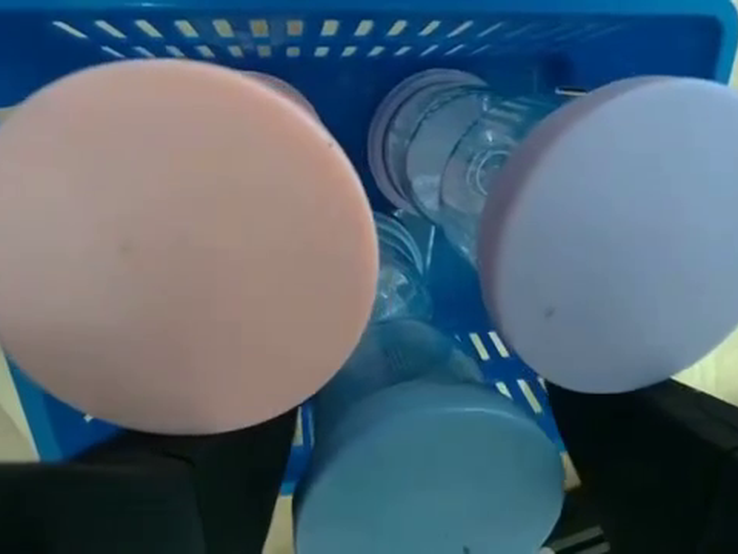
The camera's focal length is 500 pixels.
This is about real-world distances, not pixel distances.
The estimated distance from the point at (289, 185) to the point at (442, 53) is 103 millimeters.
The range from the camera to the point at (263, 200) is 54 millimeters.
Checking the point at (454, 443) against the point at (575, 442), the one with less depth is the point at (454, 443).
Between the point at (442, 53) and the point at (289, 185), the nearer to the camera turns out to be the point at (289, 185).
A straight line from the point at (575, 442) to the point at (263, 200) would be 74 millimeters long.
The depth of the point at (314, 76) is 142 millimeters.
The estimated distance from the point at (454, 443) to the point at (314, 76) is 111 millimeters.
